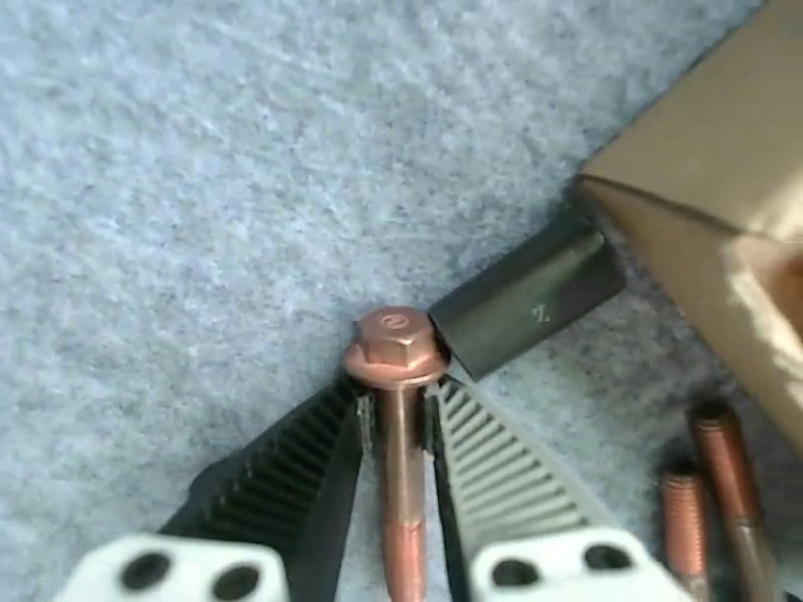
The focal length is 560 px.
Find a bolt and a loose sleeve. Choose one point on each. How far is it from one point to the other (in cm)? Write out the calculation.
Bolt: at (402, 503), depth ≈ 11.8 cm
Loose sleeve: at (527, 302), depth ≈ 10.5 cm
Gap in the image plane ≈ 4.8 cm
Depth gap = 11.8 - 10.5 = 1.3 cm
Total distance = √(gap in the image plane² + depth gap²) = √(4.8² + 1.3²) = 5.0 cm
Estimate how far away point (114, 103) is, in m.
0.100
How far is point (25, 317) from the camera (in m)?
0.110
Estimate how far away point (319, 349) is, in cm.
11.8
